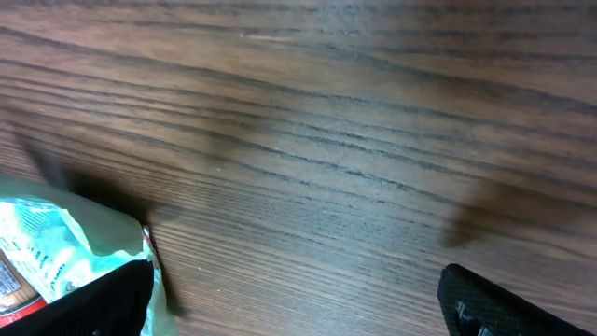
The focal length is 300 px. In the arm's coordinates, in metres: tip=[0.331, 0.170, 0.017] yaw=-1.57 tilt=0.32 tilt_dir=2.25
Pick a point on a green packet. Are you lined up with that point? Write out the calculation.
Green packet: at (69, 239)
Where the gripper would land: (312, 223)
Offset right in the picture ≈ -0.090 m
Offset up in the picture ≈ -0.006 m
Picture right, in the arm's axes = (cos(yaw), sin(yaw)) = (cos(-1.57), sin(-1.57)) = (0.001, -1.000)
Picture up, in the arm's axes = (-sin(yaw), cos(yaw)) = (1.000, 0.001)
Move = offset right × picture right + offset up × picture up = -0.090 × (0.001, -1.000) + (-0.006) × (1.000, 0.001) = (-0.006, 0.090) m
Goal = tip + move = (0.331, 0.170) + (-0.006, 0.090) = (0.325, 0.260) m
Distance to move = √((-0.006)² + 0.090²) = 0.090 m
Lined up (within 0.02 m)? 0.090 ≥ 0.02, so no
